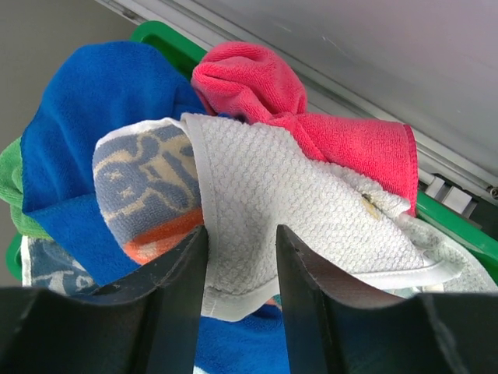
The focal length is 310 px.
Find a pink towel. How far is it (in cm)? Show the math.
Position in the image: (310, 117)
Endpoints: (201, 61), (417, 171)
Span in the image = sqrt((417 - 201)^2 + (171 - 61)^2) = 242 px
True span ≈ 16.3 cm
Depth = focal length * true span / span in the image = 310 * 16.3 / 242 = 20.9 cm
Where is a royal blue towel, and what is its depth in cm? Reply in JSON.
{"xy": [86, 132], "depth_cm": 20.0}
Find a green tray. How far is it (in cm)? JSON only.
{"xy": [458, 227], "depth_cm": 22.2}
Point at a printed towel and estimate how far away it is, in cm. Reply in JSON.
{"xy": [140, 187], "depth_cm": 16.5}
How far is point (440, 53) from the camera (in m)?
0.196
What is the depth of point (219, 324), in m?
0.176
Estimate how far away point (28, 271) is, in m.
0.245
